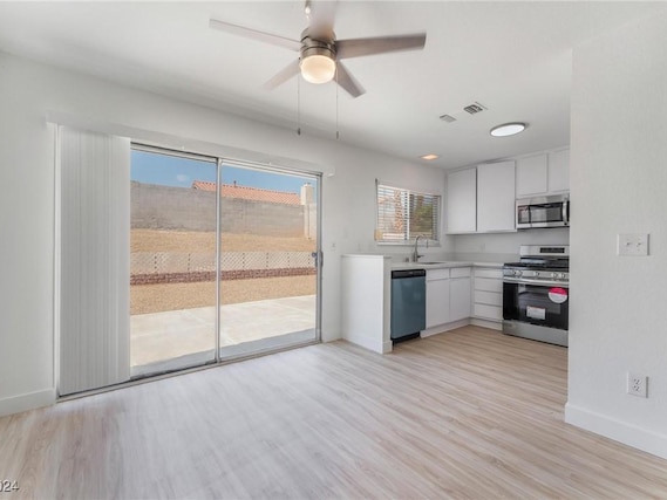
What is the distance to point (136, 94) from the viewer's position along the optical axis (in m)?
2.56

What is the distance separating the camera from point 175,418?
2.05 m

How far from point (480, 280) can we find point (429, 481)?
11.8 feet

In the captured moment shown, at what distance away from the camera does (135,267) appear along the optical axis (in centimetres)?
266

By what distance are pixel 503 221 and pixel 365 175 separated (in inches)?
86.5

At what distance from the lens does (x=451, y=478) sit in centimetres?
154

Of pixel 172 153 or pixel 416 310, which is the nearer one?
pixel 172 153

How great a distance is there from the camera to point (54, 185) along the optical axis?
2.24 metres

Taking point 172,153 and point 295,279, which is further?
point 295,279

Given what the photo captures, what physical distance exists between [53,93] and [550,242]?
5.66 metres

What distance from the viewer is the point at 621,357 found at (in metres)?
1.87

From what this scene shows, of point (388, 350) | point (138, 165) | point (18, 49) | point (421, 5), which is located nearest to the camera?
point (421, 5)

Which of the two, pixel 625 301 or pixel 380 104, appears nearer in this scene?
pixel 625 301

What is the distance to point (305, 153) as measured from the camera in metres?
3.61

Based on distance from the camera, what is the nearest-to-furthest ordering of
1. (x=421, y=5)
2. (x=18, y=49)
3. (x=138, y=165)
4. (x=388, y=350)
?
(x=421, y=5) < (x=18, y=49) < (x=138, y=165) < (x=388, y=350)

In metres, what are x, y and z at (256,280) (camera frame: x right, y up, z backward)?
(-0.88, -0.34, -3.43)

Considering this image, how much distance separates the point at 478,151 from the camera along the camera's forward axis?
14.0 ft

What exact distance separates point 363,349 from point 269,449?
1.91 meters

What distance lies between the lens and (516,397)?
241 centimetres

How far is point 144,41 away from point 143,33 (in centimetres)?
9

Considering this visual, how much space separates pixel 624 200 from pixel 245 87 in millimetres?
2773

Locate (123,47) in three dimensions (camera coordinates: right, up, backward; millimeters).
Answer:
(-1409, 1361, -2020)

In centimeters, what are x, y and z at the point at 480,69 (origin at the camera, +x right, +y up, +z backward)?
(108, 134, -229)
